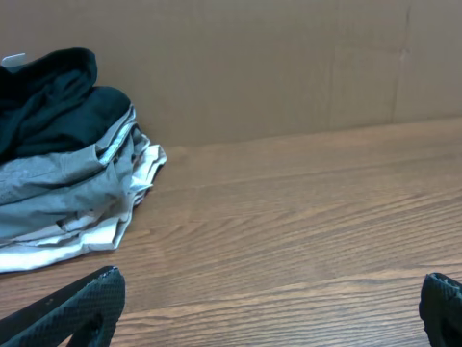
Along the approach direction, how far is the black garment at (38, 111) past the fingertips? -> 12.1in
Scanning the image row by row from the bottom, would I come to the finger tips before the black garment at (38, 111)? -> Yes
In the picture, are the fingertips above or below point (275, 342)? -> Above
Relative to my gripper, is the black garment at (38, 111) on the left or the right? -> Left
